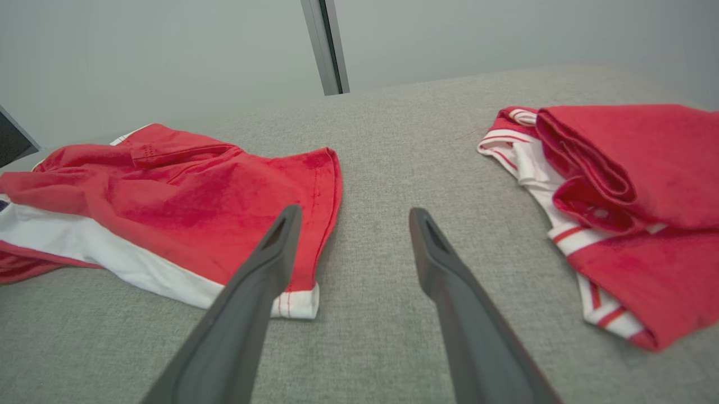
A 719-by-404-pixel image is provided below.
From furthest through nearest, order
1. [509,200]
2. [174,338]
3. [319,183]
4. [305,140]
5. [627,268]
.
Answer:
[305,140], [319,183], [509,200], [174,338], [627,268]

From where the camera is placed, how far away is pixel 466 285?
72 millimetres

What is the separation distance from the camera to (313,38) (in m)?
0.62

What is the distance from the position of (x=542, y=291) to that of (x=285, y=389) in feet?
0.44

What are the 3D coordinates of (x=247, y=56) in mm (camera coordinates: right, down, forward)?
(-254, -327, 642)

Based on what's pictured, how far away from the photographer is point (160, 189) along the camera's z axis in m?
0.21

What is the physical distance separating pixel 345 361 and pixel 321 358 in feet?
0.04

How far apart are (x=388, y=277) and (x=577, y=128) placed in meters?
0.14

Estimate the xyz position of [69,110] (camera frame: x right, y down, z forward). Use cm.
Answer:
(-80.2, -24.1, 74.0)

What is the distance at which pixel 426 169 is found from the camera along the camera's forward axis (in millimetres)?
217

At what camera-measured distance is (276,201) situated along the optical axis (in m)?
0.20

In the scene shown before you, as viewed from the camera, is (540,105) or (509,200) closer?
(509,200)

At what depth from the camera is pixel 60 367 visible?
14.9 cm

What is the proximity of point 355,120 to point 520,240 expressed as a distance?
207 millimetres

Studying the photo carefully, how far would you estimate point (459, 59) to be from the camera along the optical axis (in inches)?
24.50

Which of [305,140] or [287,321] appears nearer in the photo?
[287,321]

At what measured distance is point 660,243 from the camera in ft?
0.44

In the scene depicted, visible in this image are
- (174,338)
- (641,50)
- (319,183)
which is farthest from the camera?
(641,50)

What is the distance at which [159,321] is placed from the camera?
15.9cm

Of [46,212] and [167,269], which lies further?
[46,212]

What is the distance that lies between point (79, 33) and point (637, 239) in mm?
1007

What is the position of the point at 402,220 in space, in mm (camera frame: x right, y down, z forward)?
(30, 15, 183)

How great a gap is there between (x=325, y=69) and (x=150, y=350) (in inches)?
25.41
